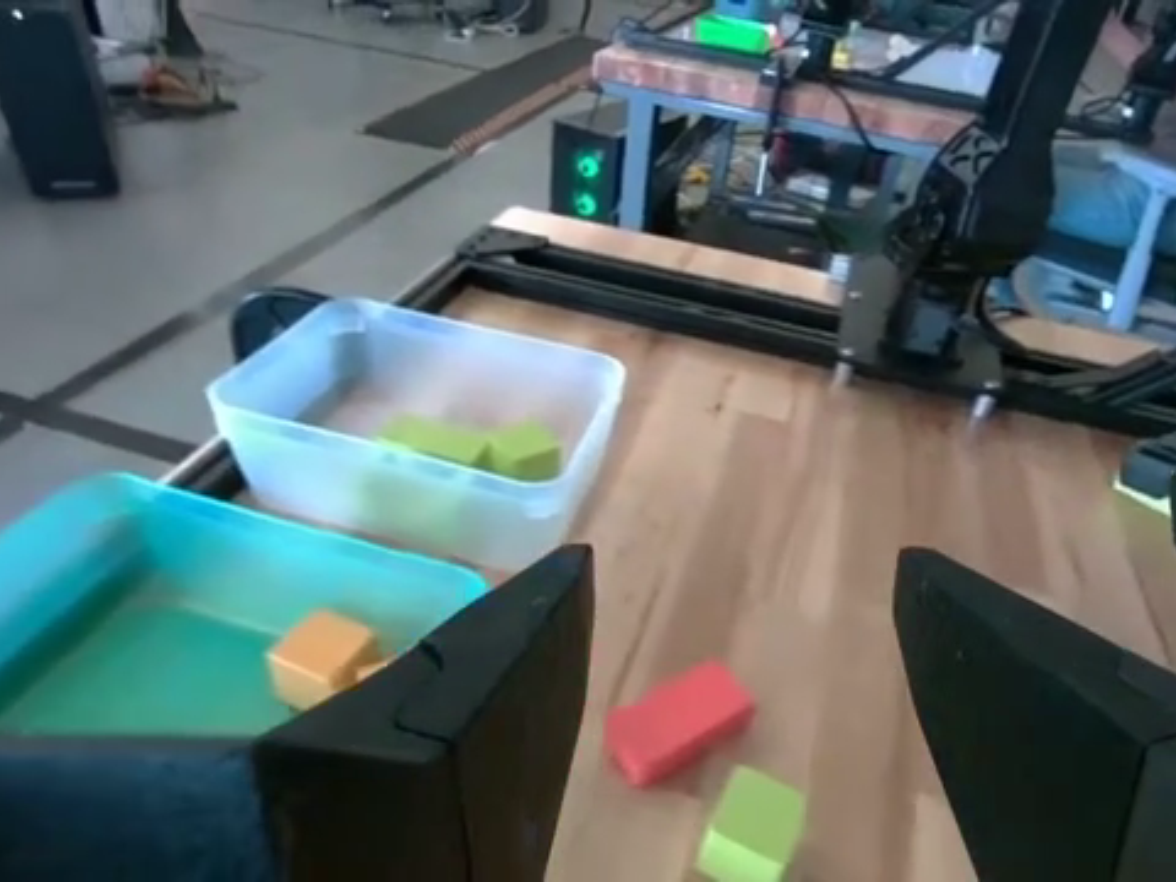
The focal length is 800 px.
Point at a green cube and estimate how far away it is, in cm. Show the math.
Pixel: (525, 449)
Edge pixels: (488, 448), (558, 454)
Size in pixels = √((558 − 488)² + (454 − 448)²) = 70 px
Actual size ≈ 4.2 cm
Depth = focal length × actual size / size in pixels = 800 × 4.2 / 70 = 48.0 cm
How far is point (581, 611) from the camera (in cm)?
9.2
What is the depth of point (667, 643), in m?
0.384
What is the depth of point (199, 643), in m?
0.346
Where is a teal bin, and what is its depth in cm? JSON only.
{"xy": [101, 628], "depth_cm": 34.3}
